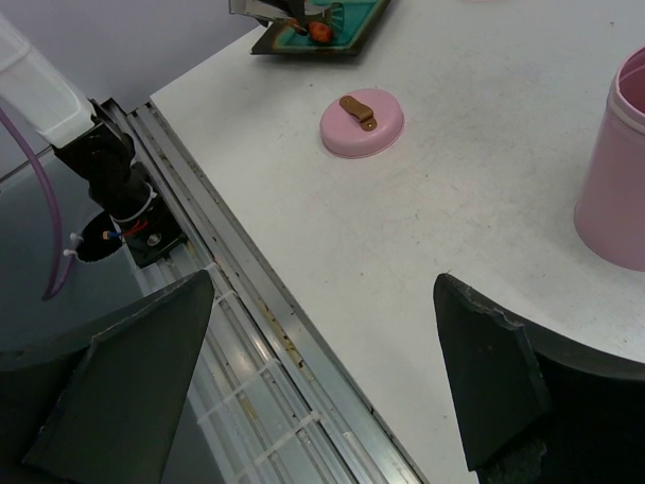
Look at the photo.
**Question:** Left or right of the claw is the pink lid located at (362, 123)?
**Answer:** right

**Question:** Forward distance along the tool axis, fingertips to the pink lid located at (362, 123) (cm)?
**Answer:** around 34.8 centimeters

